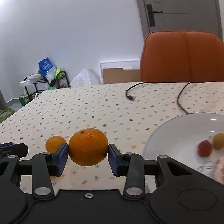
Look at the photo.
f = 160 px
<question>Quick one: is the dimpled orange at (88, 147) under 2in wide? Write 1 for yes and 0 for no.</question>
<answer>1</answer>
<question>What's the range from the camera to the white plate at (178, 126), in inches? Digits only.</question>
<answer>8.8</answer>
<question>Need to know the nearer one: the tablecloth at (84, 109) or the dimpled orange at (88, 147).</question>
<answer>dimpled orange</answer>
